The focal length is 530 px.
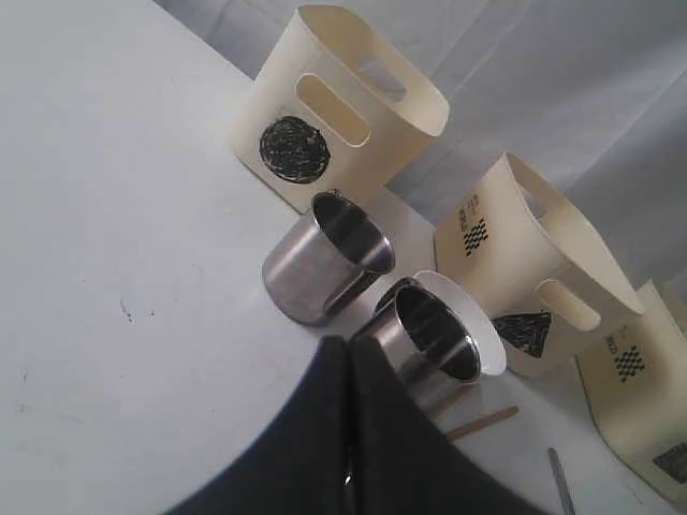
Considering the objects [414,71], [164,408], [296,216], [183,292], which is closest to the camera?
[164,408]

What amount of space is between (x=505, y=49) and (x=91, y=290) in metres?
0.602

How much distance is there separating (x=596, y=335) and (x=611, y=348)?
6.85 inches

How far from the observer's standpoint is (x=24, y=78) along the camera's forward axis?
403 millimetres

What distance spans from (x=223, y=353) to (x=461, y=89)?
0.540m

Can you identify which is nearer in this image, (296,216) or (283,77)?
(283,77)

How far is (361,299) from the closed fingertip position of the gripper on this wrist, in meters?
0.376

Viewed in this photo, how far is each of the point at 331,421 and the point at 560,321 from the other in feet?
1.708

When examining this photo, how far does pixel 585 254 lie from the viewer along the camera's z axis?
0.678 m

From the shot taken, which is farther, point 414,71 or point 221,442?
point 414,71

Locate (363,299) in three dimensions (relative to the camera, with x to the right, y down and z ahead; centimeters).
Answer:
(2.0, 6.2, 49.8)

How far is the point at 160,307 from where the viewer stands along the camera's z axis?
33.5 centimetres

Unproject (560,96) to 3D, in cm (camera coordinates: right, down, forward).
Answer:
(29.6, -18.7, 72.1)

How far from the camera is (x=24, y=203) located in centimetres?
32.3

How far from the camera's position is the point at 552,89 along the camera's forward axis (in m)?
0.719

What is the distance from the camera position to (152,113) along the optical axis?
0.486 metres

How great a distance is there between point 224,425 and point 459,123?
577 millimetres

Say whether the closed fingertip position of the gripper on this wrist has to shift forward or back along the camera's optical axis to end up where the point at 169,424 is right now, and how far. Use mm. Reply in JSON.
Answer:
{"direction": "forward", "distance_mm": 165}

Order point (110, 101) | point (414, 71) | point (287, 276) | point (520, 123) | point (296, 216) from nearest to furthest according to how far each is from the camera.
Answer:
point (287, 276) → point (110, 101) → point (296, 216) → point (414, 71) → point (520, 123)

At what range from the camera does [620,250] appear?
81.3 centimetres

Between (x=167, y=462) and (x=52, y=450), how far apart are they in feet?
0.181

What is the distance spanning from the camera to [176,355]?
1.043 feet

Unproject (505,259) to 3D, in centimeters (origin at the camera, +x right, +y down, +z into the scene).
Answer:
(16.6, 2.6, 53.8)

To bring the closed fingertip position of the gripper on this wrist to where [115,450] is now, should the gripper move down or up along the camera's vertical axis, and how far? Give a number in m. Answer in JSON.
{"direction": "down", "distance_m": 0.073}

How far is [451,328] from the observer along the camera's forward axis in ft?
1.327

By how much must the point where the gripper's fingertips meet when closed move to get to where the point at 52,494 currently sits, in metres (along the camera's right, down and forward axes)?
(-0.126, 0.080, 0.109)

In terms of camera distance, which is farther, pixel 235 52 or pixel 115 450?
pixel 235 52
